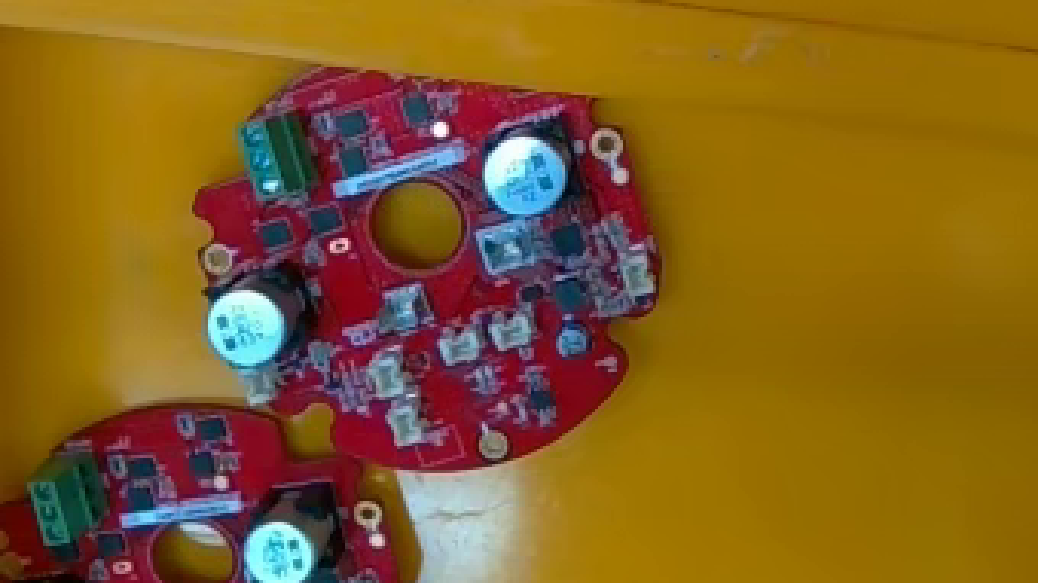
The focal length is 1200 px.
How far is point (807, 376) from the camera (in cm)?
27.0
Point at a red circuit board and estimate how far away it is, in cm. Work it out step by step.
Position in the image: (511, 340)
Edges: (203, 251), (656, 298)
Size in the image = sqrt((656 - 203)**2 + (298 - 251)**2) = 455 px
Real size ~ 9.5 cm
Distance = focal length * real size / size in the image = 1200 * 9.5 / 455 = 25.1 cm
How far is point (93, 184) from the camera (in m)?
0.250
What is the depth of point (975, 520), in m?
0.286
